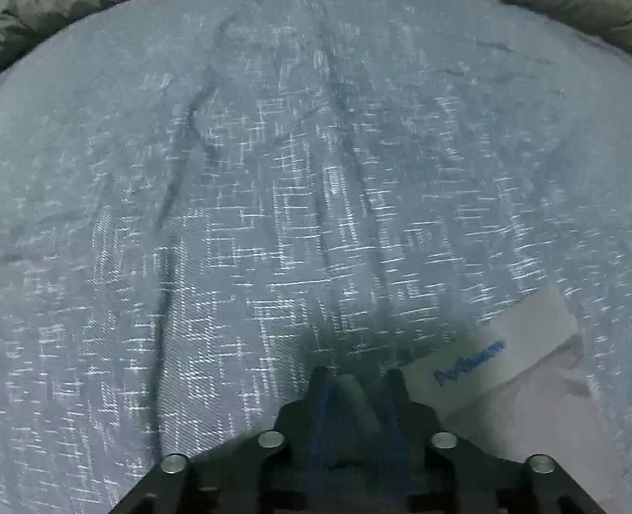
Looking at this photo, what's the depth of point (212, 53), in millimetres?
About 250 mm
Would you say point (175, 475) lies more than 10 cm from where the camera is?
No
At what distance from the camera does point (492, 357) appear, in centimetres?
About 13.0 cm
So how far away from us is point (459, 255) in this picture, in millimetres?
About 155 mm
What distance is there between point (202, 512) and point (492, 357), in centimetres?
About 13.4 cm
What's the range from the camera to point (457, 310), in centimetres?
About 14.2 cm
